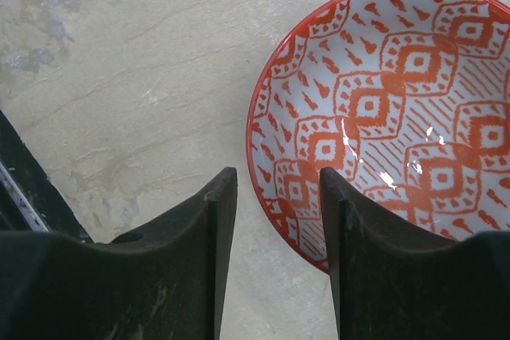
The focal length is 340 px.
Which way must you shift to be aligned with the red-orange patterned bowl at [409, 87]: left or right?
1) left 2) right
Answer: 2
how much further forward from the fingertips to the red-orange patterned bowl
Answer: 4 centimeters
